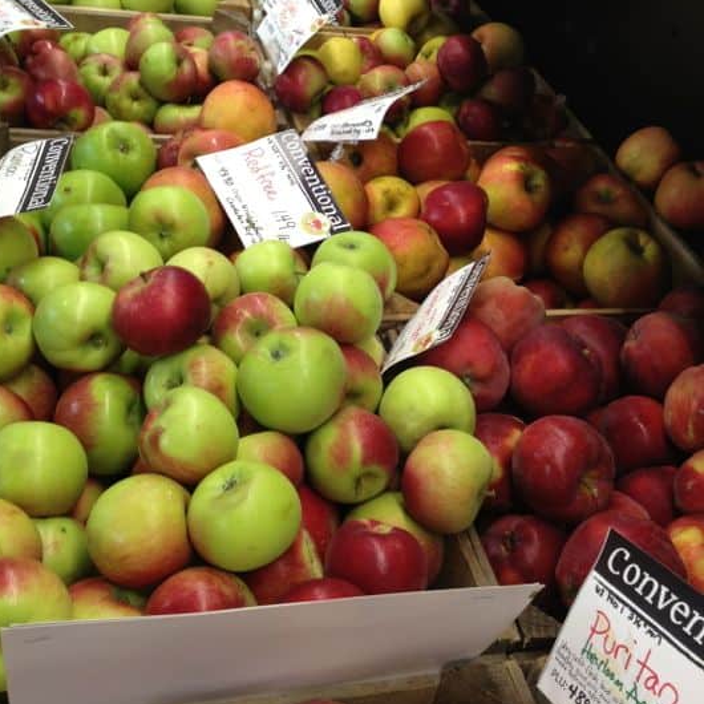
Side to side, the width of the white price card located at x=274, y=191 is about 9.3 centimetres.
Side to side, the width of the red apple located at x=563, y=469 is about 7.2 centimetres.
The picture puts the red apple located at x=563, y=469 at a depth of 92.3 centimetres.
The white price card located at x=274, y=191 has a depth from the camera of 111.1 centimetres.
